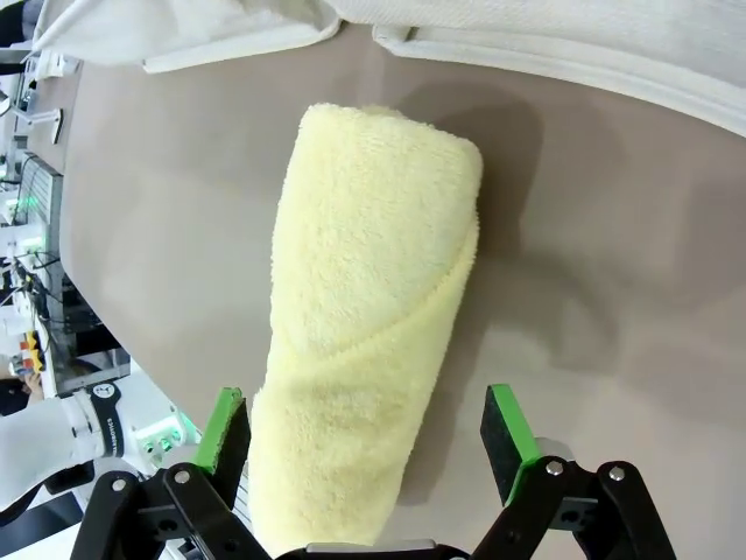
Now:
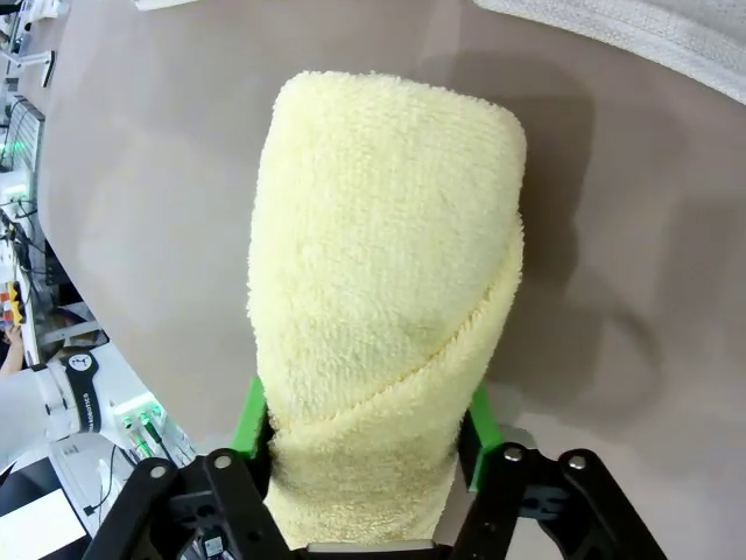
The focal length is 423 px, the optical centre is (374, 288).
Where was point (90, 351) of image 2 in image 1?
[112, 382]
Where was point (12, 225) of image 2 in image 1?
[29, 277]
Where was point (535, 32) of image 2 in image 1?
[434, 65]
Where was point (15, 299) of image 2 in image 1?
[35, 347]
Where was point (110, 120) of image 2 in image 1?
[127, 167]
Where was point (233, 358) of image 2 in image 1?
[238, 351]
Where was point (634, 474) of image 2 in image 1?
[556, 397]
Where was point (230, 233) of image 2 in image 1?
[232, 248]
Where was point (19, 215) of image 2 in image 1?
[36, 266]
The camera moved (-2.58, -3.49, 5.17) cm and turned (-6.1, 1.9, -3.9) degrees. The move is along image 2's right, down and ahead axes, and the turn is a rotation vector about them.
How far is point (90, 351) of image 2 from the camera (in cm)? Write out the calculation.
Match in image 1: (112, 382)
Lens distortion: too large to triangulate
Depth ≈ 53.5 cm
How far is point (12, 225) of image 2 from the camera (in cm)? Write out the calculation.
Match in image 1: (29, 277)
Lens distortion: too large to triangulate
Depth ≈ 126.8 cm
